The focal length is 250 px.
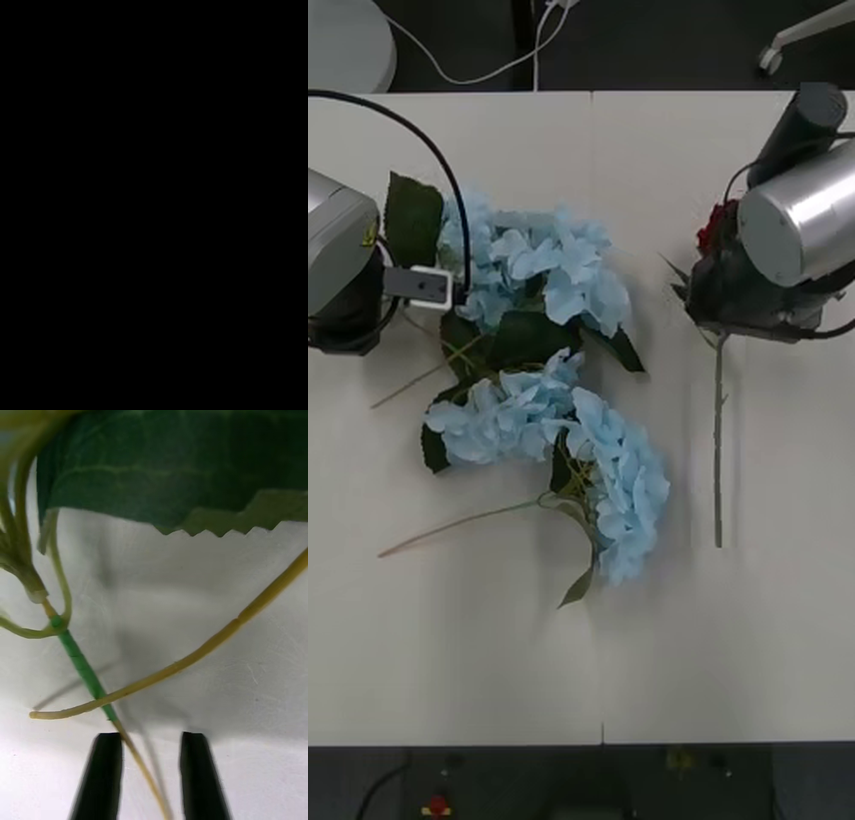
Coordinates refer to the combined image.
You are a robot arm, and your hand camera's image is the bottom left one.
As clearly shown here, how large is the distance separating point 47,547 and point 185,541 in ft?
0.150

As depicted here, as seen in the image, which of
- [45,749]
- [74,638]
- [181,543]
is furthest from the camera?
[45,749]

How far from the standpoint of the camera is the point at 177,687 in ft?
0.330

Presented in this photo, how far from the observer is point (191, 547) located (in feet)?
0.247

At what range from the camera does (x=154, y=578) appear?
8.2 centimetres

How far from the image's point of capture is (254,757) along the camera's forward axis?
11.2 cm

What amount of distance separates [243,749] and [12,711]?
112 mm

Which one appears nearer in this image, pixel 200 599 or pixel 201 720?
pixel 200 599

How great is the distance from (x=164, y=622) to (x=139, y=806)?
0.124 m

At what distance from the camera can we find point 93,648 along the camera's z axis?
99mm

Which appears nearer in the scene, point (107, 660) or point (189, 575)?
point (189, 575)

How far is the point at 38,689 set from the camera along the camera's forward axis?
115 millimetres

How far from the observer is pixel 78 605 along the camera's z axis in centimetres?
9.1

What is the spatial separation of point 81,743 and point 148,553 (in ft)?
0.343

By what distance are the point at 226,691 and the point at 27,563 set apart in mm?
87

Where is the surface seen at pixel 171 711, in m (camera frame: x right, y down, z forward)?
(0.008, 0.042, 0.107)

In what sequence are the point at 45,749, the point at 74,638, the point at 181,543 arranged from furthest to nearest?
the point at 45,749, the point at 74,638, the point at 181,543

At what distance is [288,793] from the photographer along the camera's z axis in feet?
0.389

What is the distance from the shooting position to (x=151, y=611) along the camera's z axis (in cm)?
8.7

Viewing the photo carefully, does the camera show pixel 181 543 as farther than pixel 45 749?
No

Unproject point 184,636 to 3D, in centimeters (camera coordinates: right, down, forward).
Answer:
(1.1, 0.7, 9.0)

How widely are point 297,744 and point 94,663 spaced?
0.299ft

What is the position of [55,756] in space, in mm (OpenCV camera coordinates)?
(-53, 78, 137)
